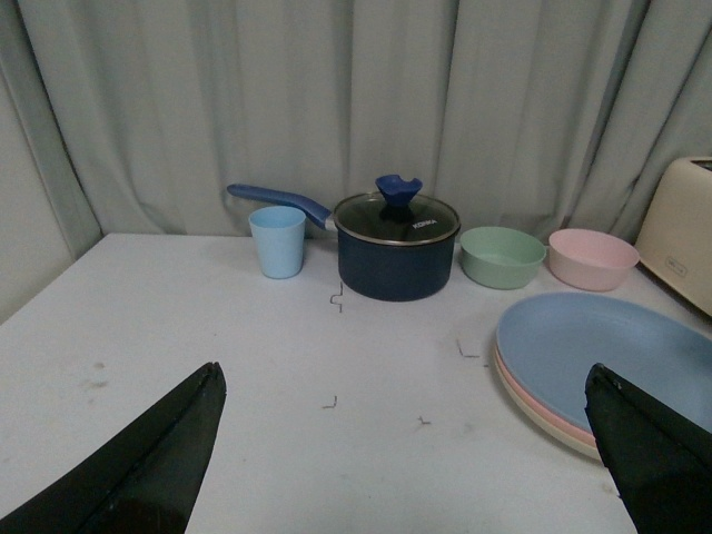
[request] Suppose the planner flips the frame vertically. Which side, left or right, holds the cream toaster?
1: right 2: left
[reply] 1
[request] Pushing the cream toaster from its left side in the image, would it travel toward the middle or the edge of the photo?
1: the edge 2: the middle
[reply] 1
